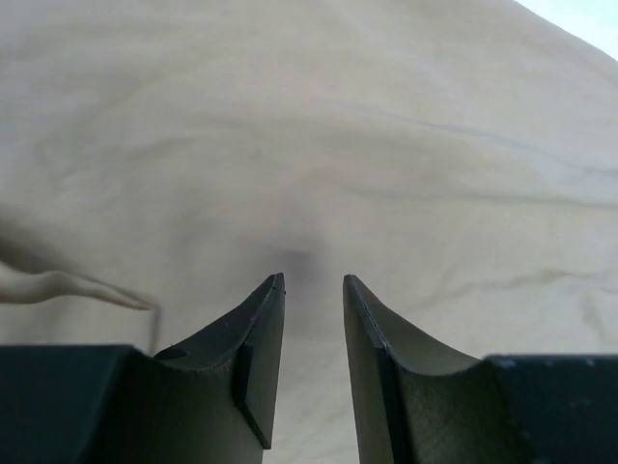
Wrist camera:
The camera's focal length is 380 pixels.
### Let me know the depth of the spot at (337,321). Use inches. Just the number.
7.3

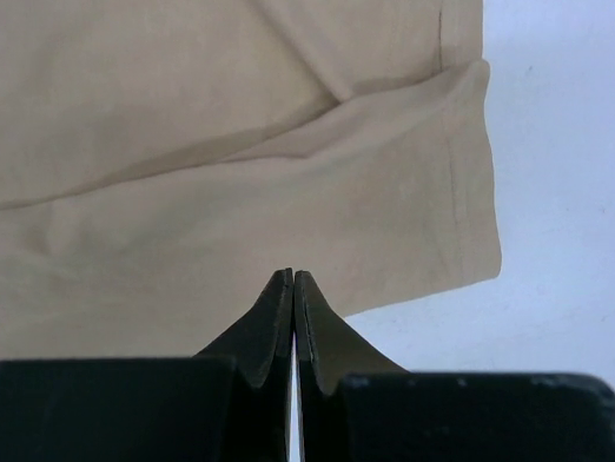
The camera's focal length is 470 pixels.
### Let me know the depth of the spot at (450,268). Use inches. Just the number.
9.8

